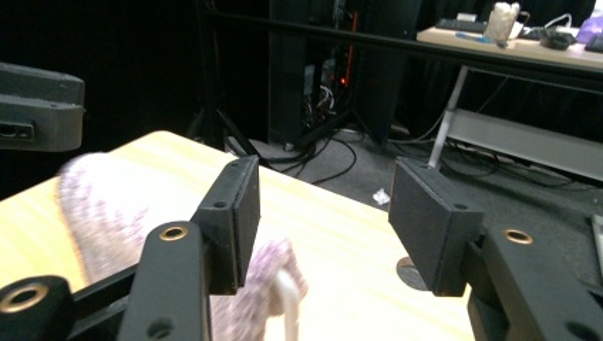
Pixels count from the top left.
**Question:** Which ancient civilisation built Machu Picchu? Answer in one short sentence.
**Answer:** The Inca built Machu Picchu.

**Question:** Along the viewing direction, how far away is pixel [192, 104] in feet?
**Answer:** About 5.1 feet.

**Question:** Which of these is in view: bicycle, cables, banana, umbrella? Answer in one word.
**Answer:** Cables

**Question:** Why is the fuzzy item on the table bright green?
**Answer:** It isn't green; it's pale pinkish-white.

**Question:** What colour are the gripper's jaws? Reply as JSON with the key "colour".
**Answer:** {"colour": "black"}

